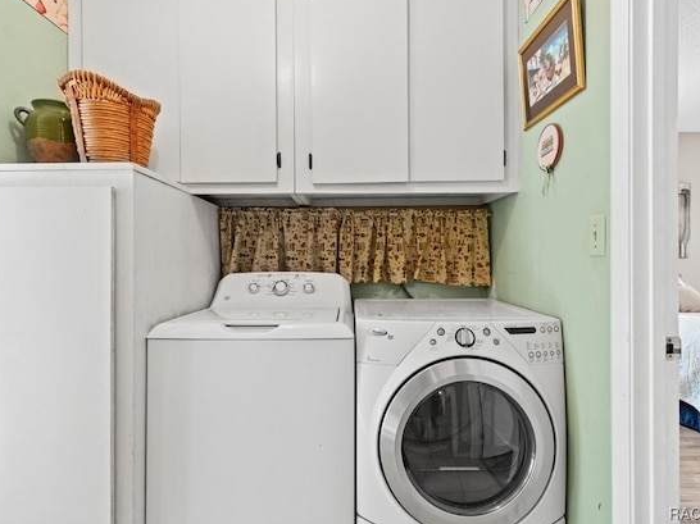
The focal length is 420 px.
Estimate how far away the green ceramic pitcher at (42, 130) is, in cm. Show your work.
Edges: (15, 118), (71, 118)
Actual size ≈ 18.2 cm
Size in the image = 71 − 15 = 56 px
Depth = focal length × actual size ÷ size in the image = 420 × 18.2 ÷ 56 = 136.5 cm
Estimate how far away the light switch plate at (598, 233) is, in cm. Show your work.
Edges: (597, 214), (597, 256)
Actual size ≈ 11.4 cm
Size in the image = 256 − 214 = 42 px
Depth = focal length × actual size ÷ size in the image = 420 × 11.4 ÷ 42 = 114.0 cm
